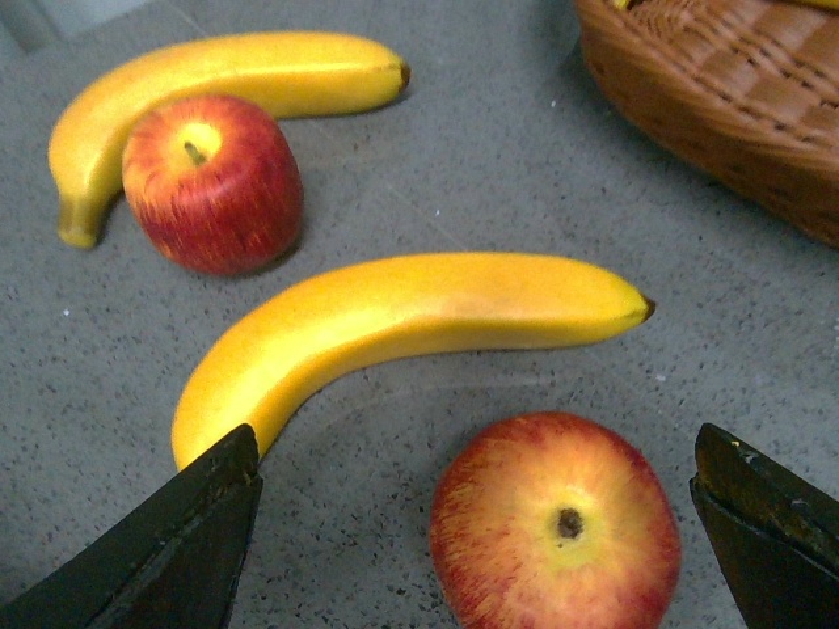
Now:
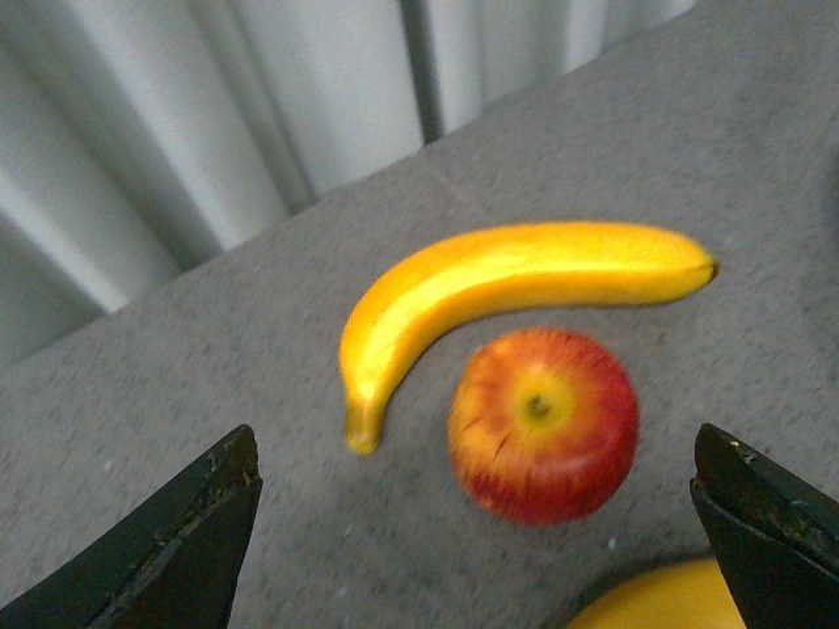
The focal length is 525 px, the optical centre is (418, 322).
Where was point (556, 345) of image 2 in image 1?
[213, 102]
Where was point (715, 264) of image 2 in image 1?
[403, 66]
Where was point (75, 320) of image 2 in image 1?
out of view
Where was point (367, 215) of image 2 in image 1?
[109, 52]
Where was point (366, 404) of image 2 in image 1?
[76, 197]
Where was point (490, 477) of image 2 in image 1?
[149, 213]
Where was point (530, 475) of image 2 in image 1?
[173, 200]
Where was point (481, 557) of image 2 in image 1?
[186, 316]
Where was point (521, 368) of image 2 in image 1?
[178, 122]
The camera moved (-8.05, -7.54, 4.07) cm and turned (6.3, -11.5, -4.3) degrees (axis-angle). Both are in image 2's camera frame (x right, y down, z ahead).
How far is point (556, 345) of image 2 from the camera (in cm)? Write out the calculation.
Same point in image 1: (213, 102)
Lens distortion: small
Without the rotation = (213, 102) rotated by (-6.3, 11.5, 4.3) degrees = (346, 167)
Parallax in x = 346 − 556 = -210 px
Pixels from centre = 346 − 418 = -72 px
Depth = (focal length × move right − pixels from centre × move ahead) / parallax = (525 × (-8.05) − (-72) × 4.07) / (-210) = (-4226.25 − (-293.04)) / (-210) = -3933.21 / (-210) = 18.7 cm
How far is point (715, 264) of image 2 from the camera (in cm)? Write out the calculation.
Same point in image 1: (403, 66)
Lens distortion: small
Without the rotation = (403, 66) rotated by (-6.3, 11.5, 4.3) degrees = (524, 134)
Parallax in x = 524 − 715 = -191 px
Pixels from centre = 524 − 418 = 106 px
Depth = (focal length × move right − pixels from centre × move ahead) / parallax = (525 × (-8.05) − 106 × 4.07) / (-191) = (-4226.25 − 431.42) / (-191) = -4657.67 / (-191) = 24.4 cm
